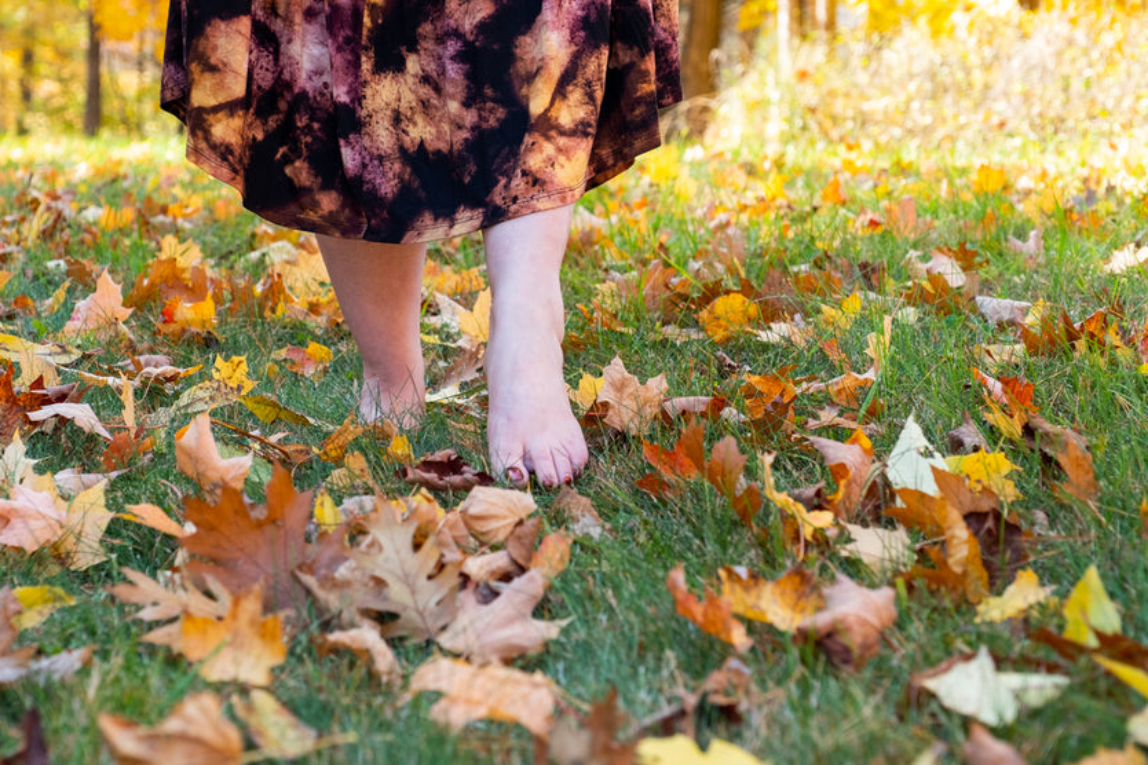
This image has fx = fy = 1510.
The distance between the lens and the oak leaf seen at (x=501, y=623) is 46 inches.
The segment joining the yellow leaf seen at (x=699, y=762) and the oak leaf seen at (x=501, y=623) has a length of 10 inches.
